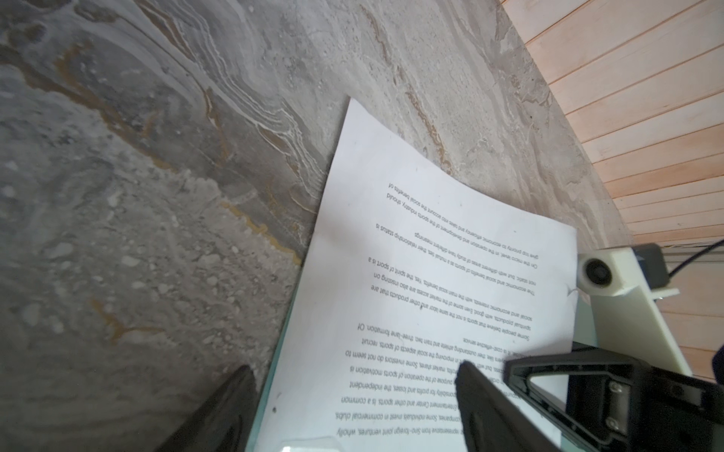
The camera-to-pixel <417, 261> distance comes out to 15.8 cm.
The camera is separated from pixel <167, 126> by 9.2 cm.
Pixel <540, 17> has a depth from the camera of 31.6 cm.
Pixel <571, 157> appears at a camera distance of 37.1 cm.
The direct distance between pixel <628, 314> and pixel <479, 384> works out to 19.7 cm.
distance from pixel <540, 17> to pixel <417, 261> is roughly 36.7 cm
